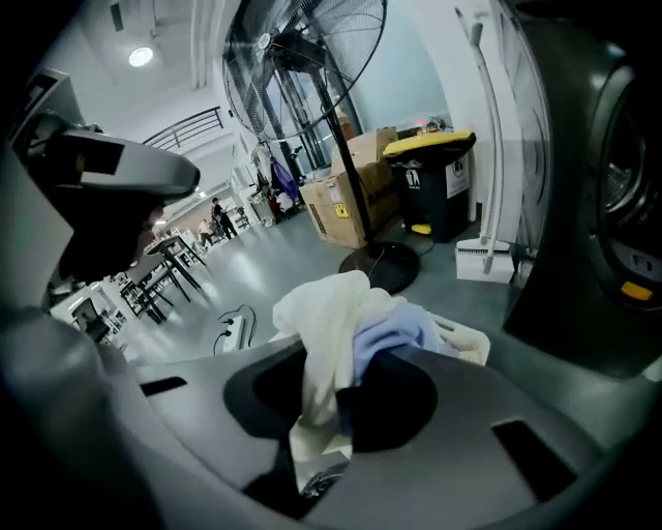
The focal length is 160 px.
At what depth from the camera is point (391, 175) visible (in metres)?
0.99

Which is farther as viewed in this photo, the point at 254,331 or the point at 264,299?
the point at 264,299

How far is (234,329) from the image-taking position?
2.270ft

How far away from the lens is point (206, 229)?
4.51 metres

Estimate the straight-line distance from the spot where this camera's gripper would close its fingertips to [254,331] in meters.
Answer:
0.76

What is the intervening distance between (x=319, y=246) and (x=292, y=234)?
2.423 feet

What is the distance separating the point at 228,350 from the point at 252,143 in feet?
12.94

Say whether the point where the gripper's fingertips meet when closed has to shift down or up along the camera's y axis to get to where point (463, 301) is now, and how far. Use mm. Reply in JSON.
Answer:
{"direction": "down", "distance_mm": 100}

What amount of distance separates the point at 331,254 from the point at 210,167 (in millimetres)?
5350

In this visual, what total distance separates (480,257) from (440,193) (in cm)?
34.6

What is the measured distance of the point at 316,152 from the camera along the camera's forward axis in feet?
6.48

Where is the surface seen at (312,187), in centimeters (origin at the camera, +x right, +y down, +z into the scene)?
(-13.9, -46.8, 96.0)

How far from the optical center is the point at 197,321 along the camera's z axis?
36.02 inches

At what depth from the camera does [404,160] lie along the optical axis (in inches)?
25.98

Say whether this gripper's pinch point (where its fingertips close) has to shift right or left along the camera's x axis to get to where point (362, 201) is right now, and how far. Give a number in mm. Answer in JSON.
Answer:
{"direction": "right", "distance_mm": 125}

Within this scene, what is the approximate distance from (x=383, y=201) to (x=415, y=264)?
20.68 inches

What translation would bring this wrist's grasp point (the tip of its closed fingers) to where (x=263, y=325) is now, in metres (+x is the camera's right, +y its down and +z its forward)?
(-0.347, 0.273, 0.603)

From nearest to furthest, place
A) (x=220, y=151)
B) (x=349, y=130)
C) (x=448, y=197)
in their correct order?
1. (x=448, y=197)
2. (x=349, y=130)
3. (x=220, y=151)

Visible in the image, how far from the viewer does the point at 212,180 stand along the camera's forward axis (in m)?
4.08

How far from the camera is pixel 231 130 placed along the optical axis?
297.9 cm

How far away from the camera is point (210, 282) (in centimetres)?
149.8

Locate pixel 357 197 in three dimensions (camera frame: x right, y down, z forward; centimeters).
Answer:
(9.5, -26.0, 61.9)

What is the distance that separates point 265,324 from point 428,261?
0.87 m

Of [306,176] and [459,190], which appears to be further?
[306,176]

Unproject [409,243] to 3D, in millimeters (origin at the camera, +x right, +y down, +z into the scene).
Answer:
(448, -98, 887)

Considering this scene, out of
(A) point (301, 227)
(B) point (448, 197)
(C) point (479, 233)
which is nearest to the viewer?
(B) point (448, 197)

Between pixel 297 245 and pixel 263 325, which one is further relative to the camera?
pixel 297 245
